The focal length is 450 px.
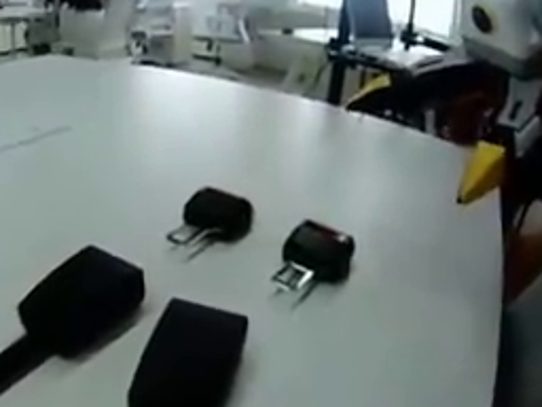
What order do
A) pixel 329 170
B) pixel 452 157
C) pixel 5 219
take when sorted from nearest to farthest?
pixel 5 219 < pixel 329 170 < pixel 452 157

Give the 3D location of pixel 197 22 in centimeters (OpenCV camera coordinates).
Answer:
(-65.8, -185.6, 429.3)

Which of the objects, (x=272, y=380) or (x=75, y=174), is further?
(x=75, y=174)

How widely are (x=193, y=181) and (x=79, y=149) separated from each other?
6.14 inches

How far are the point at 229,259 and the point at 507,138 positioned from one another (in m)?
0.25

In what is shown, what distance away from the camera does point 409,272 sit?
373mm

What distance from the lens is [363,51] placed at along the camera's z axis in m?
0.90

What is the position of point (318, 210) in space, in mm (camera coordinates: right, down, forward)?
(47, 7, 441)

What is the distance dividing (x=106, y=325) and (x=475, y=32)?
36.3 centimetres

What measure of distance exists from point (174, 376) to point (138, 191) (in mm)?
250

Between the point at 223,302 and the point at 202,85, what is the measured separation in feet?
2.05

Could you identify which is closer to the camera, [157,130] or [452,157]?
[157,130]

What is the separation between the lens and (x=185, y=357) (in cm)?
21.5

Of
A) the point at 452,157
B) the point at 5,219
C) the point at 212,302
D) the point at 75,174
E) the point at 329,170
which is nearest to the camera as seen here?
the point at 212,302

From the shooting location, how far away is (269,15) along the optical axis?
4111mm

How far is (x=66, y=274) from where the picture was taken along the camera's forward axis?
0.25 m

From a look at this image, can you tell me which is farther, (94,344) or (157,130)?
(157,130)

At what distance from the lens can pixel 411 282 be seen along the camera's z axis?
35.9 centimetres

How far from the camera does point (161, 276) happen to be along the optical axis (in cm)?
31.2

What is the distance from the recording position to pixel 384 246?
0.40 meters

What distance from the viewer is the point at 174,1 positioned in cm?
426.6

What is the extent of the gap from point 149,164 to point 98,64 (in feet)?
2.00

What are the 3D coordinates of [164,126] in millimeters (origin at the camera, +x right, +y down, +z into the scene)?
(-144, -107, 598)
